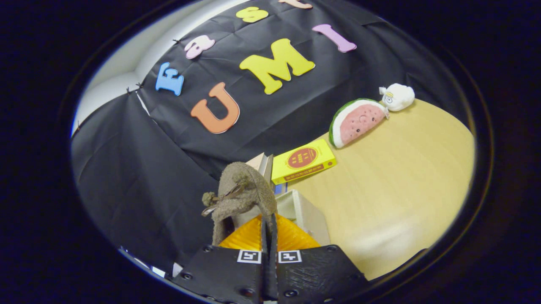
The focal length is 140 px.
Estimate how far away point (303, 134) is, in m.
0.844
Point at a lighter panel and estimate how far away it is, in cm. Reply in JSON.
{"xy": [261, 162], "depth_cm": 67.0}
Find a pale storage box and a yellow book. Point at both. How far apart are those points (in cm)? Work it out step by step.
Pale storage box: pixel (304, 209), depth ≈ 25.7 cm
Yellow book: pixel (303, 162), depth ≈ 54.1 cm
Gap in the image plane ≈ 10.7 cm
Depth gap = 54.1 − 25.7 = 28.4 cm
Straight-line distance = √(gap in the image plane² + depth gap²) = √(10.7² + 28.4²) = 30.3 cm
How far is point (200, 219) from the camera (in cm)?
79.5
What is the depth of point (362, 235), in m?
0.227
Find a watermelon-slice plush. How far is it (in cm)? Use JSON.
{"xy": [356, 122], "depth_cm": 46.6}
